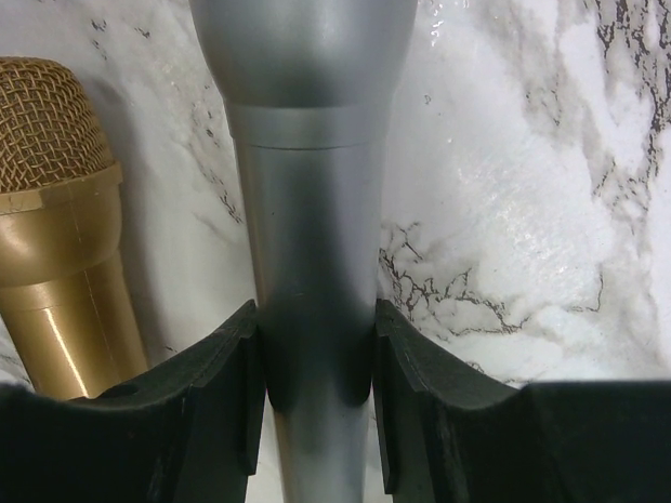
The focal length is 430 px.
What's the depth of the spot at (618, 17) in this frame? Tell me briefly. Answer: The distance from the camera to the spot at (618, 17) is 11.4 cm.
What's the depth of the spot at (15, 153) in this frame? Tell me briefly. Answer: The distance from the camera to the spot at (15, 153) is 9.9 cm.
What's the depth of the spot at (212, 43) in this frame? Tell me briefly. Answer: The distance from the camera to the spot at (212, 43) is 8.4 cm.
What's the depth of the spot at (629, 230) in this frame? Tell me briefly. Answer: The distance from the camera to the spot at (629, 230) is 13.5 cm.
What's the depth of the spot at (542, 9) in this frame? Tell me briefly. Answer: The distance from the camera to the spot at (542, 9) is 11.5 cm.
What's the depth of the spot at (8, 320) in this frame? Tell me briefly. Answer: The distance from the camera to the spot at (8, 320) is 12.1 cm.
